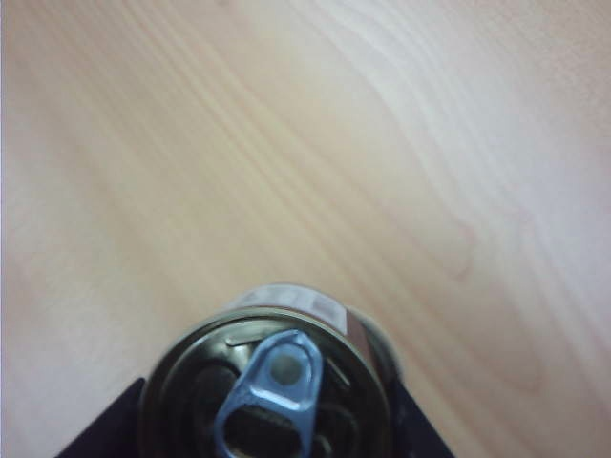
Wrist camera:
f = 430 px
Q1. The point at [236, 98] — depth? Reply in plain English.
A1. That's 0.201 m.

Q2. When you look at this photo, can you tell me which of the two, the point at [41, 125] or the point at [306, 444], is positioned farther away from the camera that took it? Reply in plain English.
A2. Farther: the point at [41, 125]

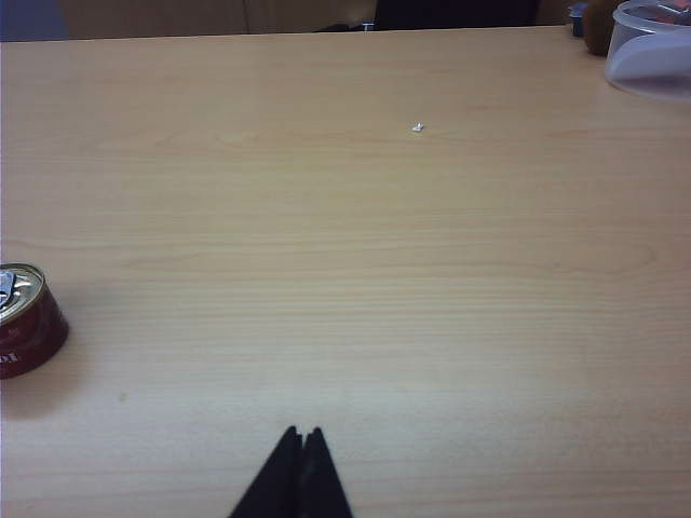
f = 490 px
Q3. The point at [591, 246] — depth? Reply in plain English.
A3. That's 0.341 m.

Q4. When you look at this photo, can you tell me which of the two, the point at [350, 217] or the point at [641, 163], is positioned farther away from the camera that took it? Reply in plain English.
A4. Farther: the point at [641, 163]

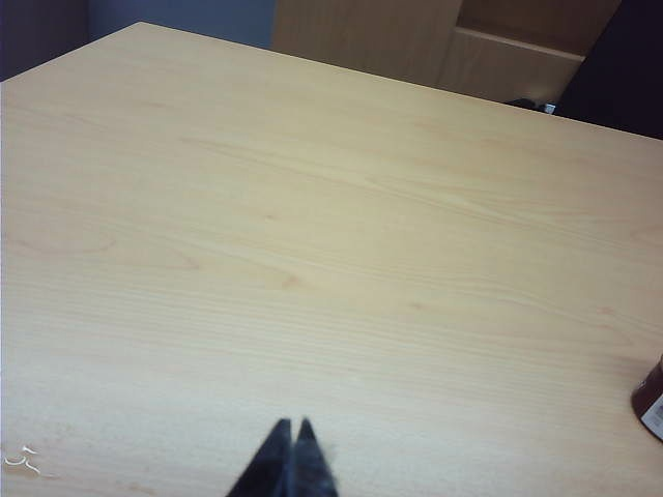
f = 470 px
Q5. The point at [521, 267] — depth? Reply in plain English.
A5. That's 0.423 m.

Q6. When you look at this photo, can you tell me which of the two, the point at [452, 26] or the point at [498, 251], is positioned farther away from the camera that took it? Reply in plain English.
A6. Farther: the point at [452, 26]

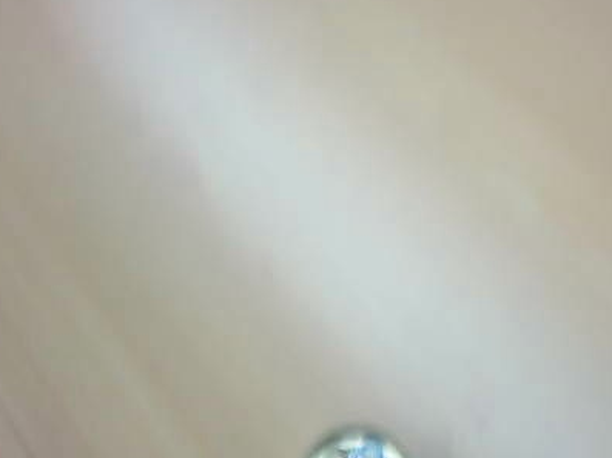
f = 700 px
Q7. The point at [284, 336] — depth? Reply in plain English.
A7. That's 0.425 m.

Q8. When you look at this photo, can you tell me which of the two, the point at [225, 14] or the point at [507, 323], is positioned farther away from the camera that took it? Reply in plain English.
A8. Farther: the point at [225, 14]

